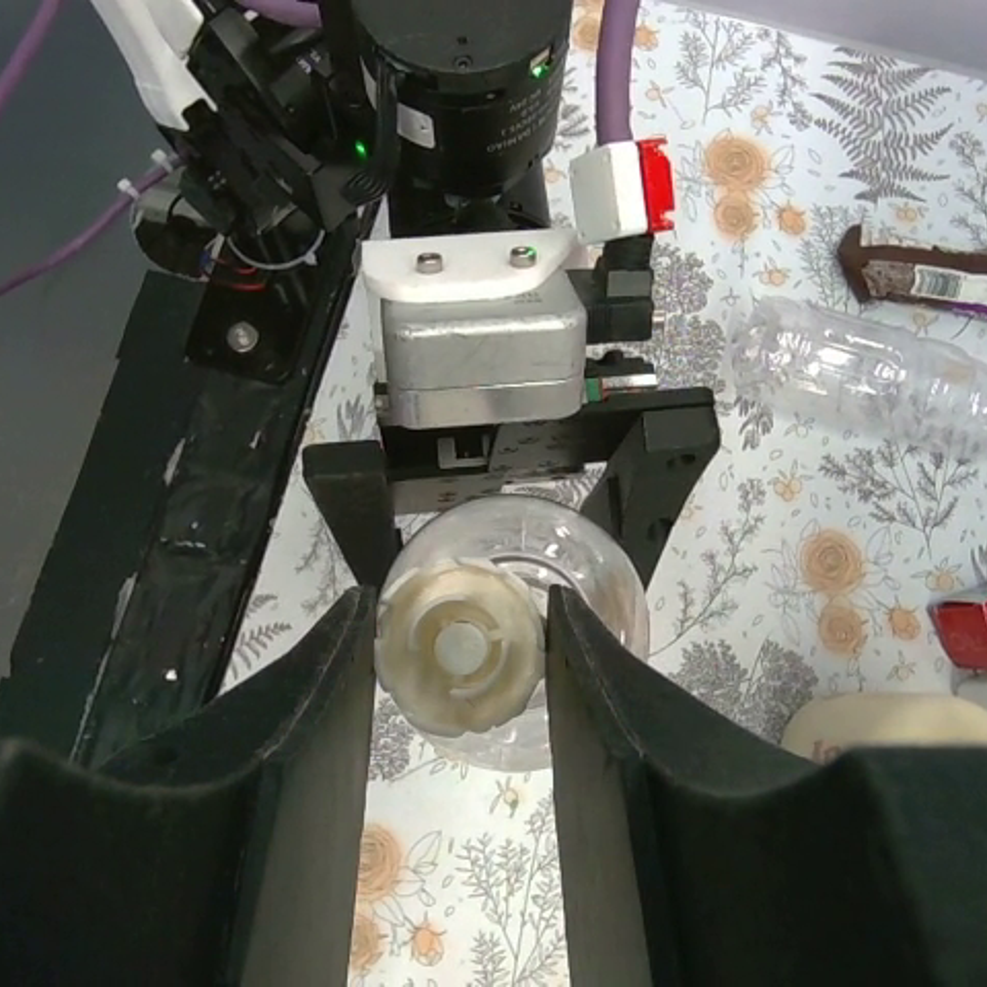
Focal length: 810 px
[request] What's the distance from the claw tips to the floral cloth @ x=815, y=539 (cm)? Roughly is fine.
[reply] approx 41 cm
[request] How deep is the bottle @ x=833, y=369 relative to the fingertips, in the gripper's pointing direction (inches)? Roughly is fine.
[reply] Around 12 in to go.
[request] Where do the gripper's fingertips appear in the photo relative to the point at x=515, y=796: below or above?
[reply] The gripper's fingertips appear above the point at x=515, y=796 in the photo.
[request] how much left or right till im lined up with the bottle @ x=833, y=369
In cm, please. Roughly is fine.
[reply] Probably 23 cm right.
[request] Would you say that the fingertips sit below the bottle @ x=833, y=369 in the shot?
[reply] Yes.
